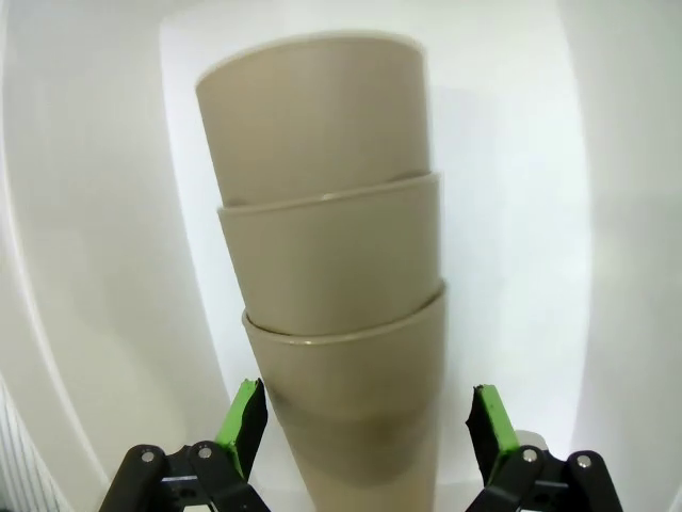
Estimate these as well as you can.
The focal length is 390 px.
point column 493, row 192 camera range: 190 mm.
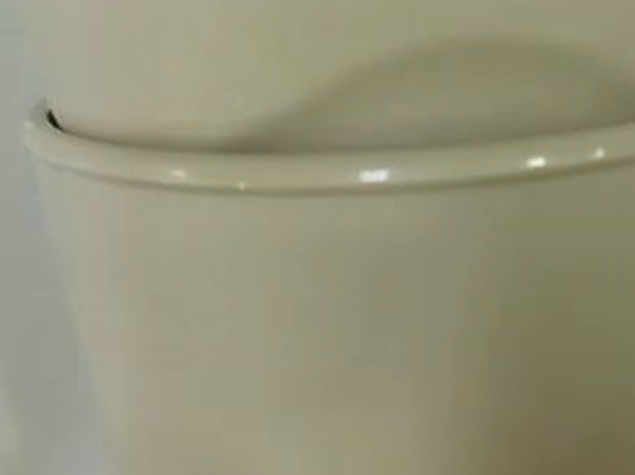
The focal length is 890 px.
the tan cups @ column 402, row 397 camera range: 67 mm.
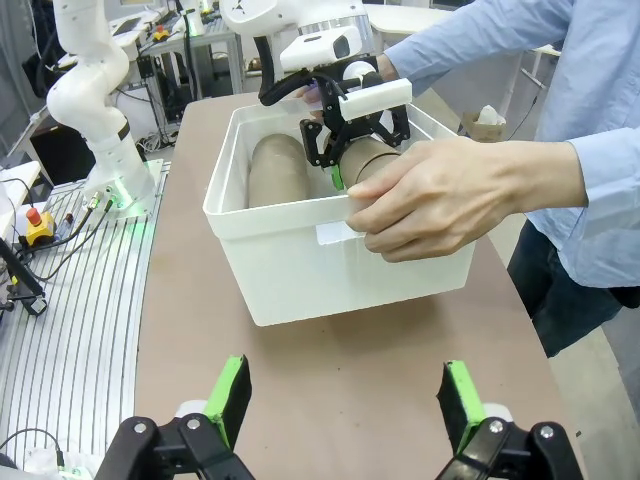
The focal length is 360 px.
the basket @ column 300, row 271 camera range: 365 mm.
